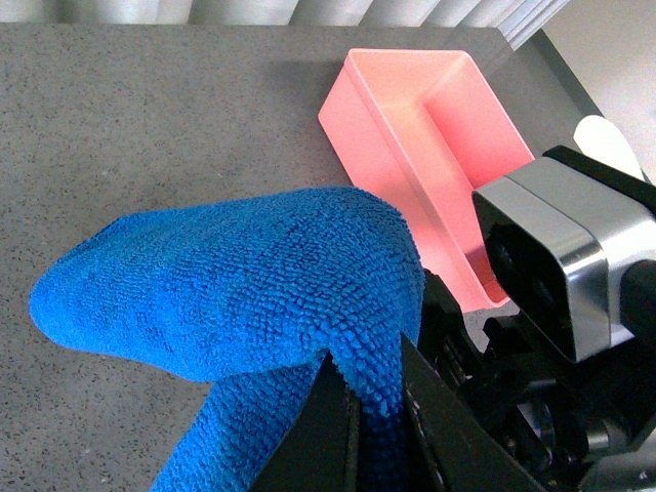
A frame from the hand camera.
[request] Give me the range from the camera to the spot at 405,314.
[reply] 3.5 inches.
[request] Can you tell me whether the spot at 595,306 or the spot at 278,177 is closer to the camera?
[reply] The spot at 595,306.
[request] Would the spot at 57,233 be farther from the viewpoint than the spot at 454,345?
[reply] Yep.
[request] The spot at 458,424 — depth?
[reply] 2.6 inches.
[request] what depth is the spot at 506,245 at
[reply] 5.5 inches.
